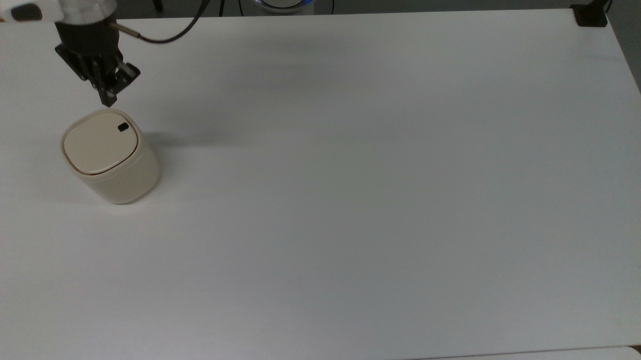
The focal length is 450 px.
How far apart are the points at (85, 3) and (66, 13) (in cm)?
2.7
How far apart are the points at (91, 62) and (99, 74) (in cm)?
2.3
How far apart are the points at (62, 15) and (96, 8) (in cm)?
3.9
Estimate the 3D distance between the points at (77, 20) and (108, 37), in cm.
5.2
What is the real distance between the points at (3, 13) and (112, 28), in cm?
11.8
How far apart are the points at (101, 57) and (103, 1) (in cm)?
9.9
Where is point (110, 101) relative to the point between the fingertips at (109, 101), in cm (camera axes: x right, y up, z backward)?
0.7, -0.3, 1.3
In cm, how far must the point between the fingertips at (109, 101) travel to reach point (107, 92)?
3.2
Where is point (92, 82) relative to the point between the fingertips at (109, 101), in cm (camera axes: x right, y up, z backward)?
-0.5, 2.1, 4.5
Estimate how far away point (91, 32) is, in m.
0.56
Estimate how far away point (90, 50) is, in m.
0.59
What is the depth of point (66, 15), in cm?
53.1
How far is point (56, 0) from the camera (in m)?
0.52
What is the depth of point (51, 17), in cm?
53.1
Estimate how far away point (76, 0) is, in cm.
51.7
